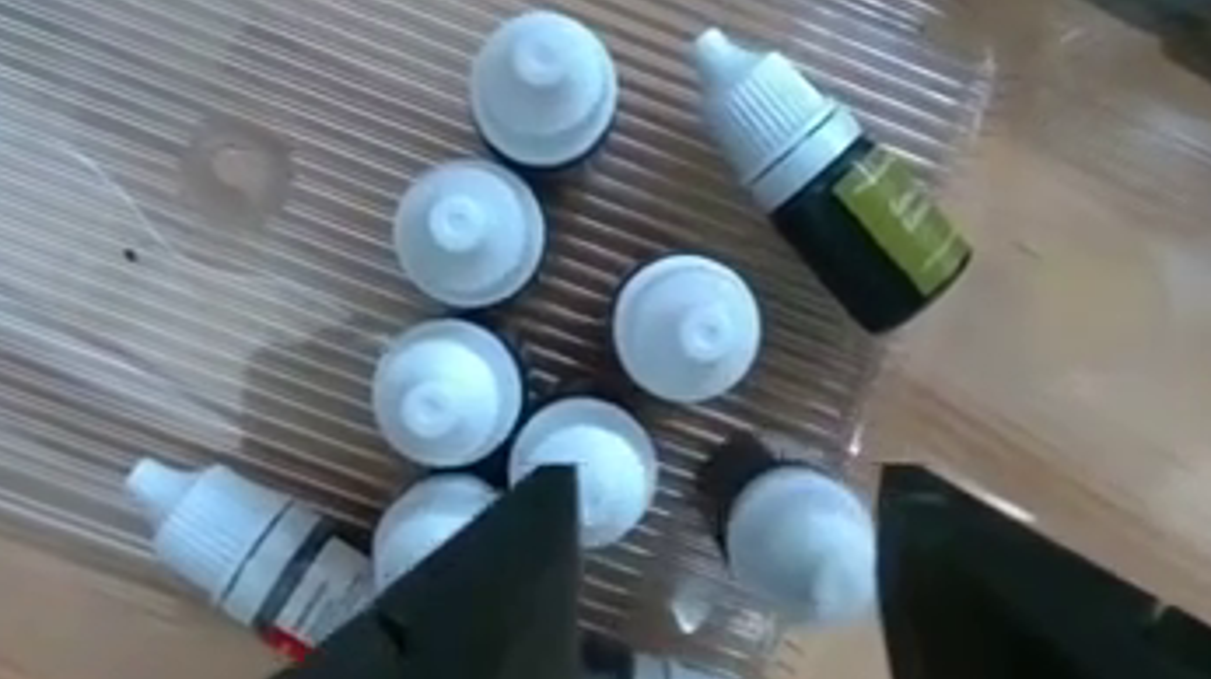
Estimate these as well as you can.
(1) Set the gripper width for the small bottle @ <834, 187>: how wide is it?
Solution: Approximately 1.6 centimetres.
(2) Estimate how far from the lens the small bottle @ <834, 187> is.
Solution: Approximately 14.3 centimetres.
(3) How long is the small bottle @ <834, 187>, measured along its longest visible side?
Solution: Approximately 4.6 centimetres.
